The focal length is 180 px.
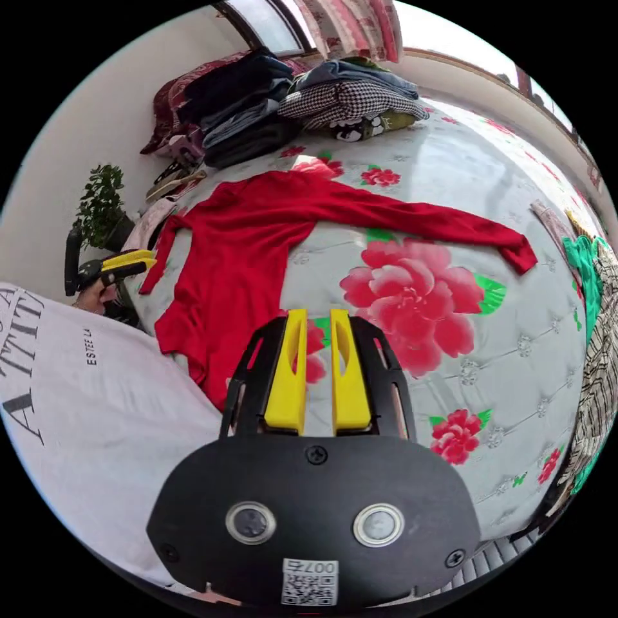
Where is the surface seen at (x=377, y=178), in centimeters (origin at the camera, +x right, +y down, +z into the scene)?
(15.9, -31.0, 33.1)

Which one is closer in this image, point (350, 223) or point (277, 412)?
point (277, 412)

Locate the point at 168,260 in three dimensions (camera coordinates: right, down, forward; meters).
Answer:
(-0.464, -0.175, 0.477)

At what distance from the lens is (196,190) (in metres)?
0.60

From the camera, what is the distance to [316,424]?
0.23m

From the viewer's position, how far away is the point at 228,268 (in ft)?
1.17

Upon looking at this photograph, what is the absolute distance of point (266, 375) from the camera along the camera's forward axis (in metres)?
0.07

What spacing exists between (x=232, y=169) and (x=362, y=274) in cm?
71.0

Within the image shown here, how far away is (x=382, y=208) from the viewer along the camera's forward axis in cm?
26.9

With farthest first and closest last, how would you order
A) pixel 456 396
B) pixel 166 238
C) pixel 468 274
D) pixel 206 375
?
pixel 166 238
pixel 206 375
pixel 468 274
pixel 456 396

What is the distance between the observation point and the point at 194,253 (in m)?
0.41

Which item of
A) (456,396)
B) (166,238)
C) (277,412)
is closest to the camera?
(277,412)

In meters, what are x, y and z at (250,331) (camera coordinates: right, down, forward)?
(-0.099, 0.031, 0.297)

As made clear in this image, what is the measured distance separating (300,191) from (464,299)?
399 mm

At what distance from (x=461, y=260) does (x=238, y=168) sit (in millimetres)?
771

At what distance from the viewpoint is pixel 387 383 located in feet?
0.22

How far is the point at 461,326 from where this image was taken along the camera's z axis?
8.04 inches

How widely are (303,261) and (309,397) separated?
22.3cm

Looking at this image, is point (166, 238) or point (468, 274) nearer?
point (468, 274)

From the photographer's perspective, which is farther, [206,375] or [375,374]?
[206,375]

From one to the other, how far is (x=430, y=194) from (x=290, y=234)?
31.5 centimetres

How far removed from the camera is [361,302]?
0.26 meters

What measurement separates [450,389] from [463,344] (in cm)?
6.6
